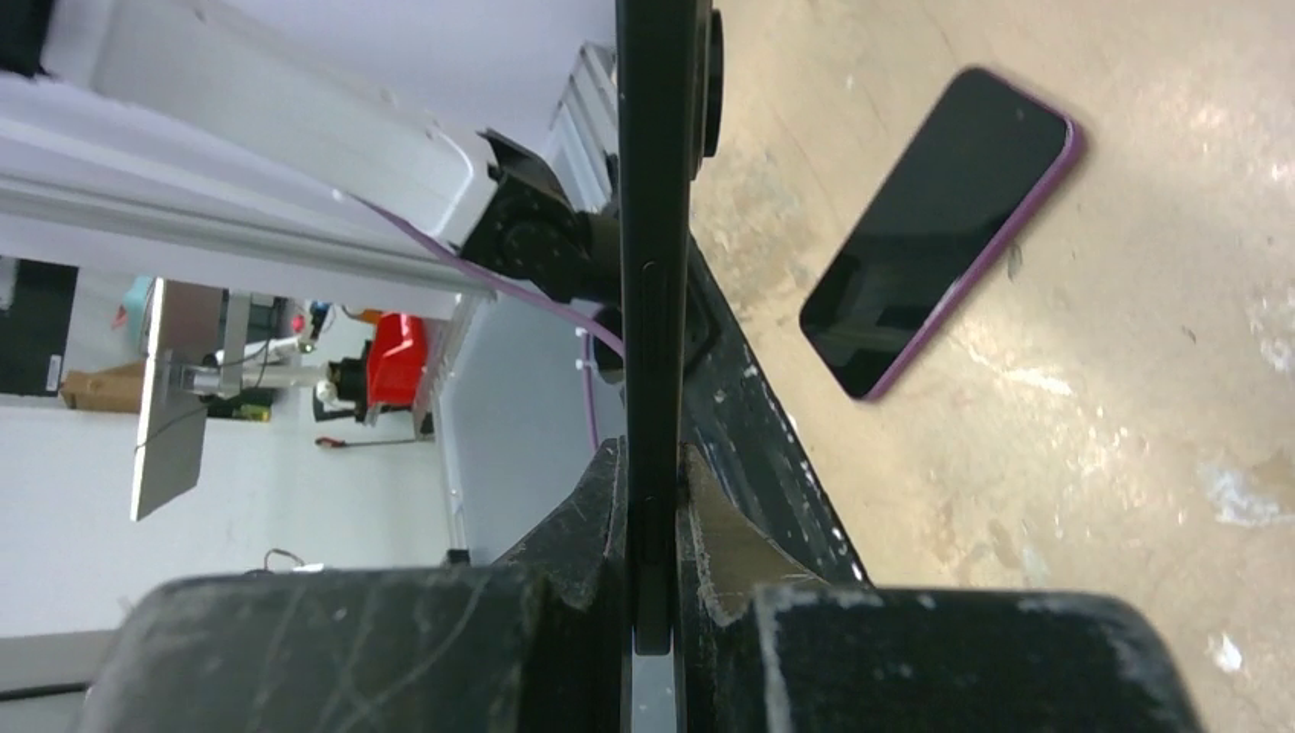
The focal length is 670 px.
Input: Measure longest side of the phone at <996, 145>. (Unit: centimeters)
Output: close to 14.3 cm
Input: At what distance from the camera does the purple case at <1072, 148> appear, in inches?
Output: Close to 9.6 in.
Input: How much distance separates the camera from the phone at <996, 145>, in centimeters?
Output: Maybe 26.8 cm.
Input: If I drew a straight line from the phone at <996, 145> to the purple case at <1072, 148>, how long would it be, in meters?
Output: About 0.031 m apart.
